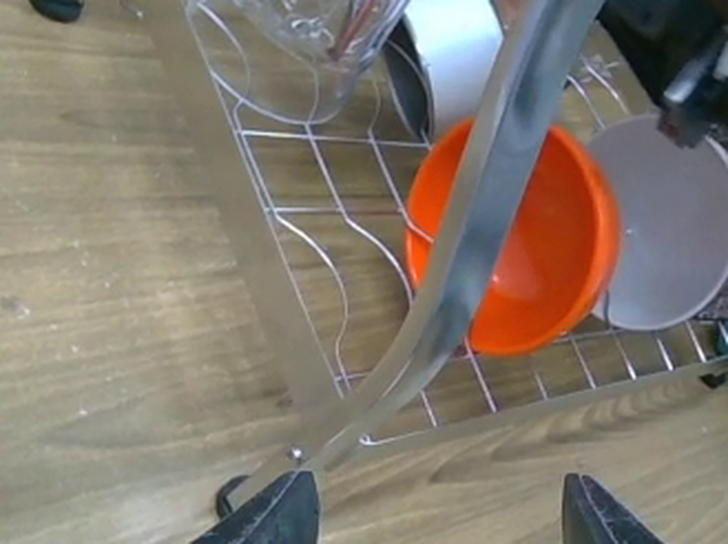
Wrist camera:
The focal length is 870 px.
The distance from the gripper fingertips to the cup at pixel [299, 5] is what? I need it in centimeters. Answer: 27.3 cm
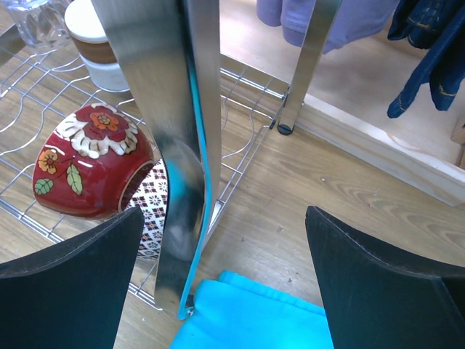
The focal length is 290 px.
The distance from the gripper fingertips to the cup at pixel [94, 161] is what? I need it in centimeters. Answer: 13.5 cm
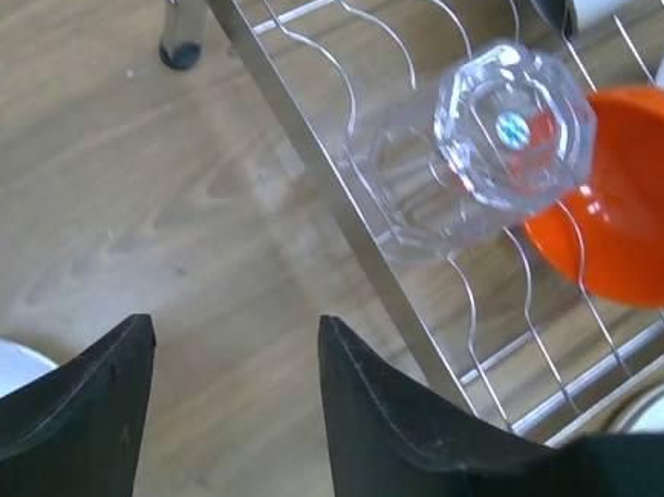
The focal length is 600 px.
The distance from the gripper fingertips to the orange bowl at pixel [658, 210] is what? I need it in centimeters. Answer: 23.7 cm
